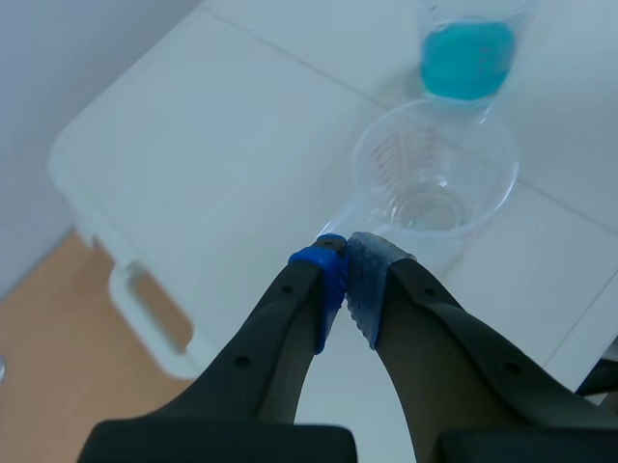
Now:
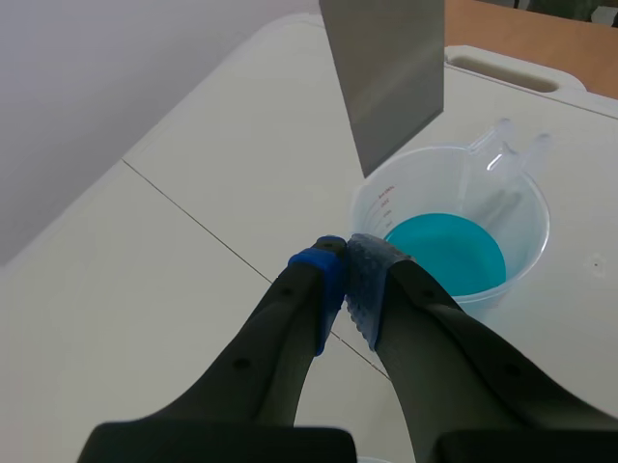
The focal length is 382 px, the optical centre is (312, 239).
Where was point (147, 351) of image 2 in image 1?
[235, 132]
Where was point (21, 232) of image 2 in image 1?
[95, 84]
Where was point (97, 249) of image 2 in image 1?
[182, 71]
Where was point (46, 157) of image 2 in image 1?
[119, 13]
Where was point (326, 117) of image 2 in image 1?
out of view
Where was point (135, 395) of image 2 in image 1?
[229, 159]
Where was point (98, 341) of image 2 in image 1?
[193, 130]
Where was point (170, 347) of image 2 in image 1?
[253, 128]
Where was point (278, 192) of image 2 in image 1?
[335, 22]
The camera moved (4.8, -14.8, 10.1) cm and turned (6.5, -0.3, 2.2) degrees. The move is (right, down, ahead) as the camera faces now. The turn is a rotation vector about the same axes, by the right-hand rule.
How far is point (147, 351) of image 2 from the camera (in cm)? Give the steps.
Same point in image 1: (235, 132)
Lens distortion: small
Without the rotation = (235, 132) rotated by (-6.5, 0.3, -2.2) degrees = (236, 180)
Disparity in y = 180 - 351 = -171 px
Pixels from centre = 180 - 239 = -59 px
Depth = (focal length * move down - pixels from centre * move ahead) / disparity = (382 * (-14.8) - (-59) * 10.1) / (-171) = (-5653.6 - (-595.9)) / (-171) = -5057.7 / (-171) = 29.6 cm
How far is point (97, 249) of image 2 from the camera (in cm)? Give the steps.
Same point in image 1: (182, 71)
Lens distortion: small
Without the rotation = (182, 71) rotated by (-6.5, 0.3, -2.2) degrees = (184, 125)
Disparity in y = 125 - 249 = -124 px
Pixels from centre = 125 - 239 = -114 px
Depth = (focal length * move down - pixels from centre * move ahead) / disparity = (382 * (-14.8) - (-114) * 10.1) / (-124) = (-5653.6 - (-1151.4)) / (-124) = -4502.2 / (-124) = 36.3 cm
